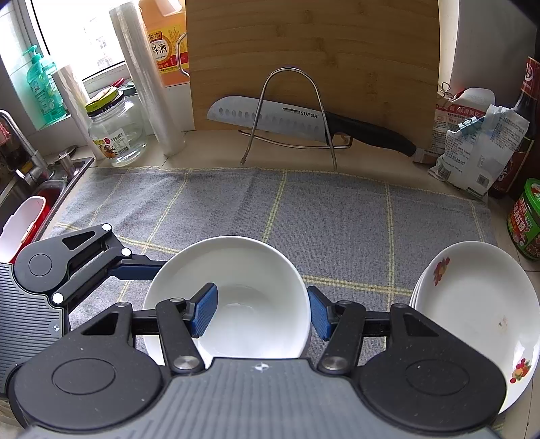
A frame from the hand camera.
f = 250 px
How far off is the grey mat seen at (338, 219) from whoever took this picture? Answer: 11.6 inches.
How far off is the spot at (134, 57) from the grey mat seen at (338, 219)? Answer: 15.0 inches.
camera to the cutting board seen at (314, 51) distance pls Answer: 10.0 inches.
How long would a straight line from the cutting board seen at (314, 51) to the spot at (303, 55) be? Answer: 0.6 inches.
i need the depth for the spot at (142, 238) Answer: 12.5 inches.
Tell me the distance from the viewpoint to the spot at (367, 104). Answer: 10.9 inches.
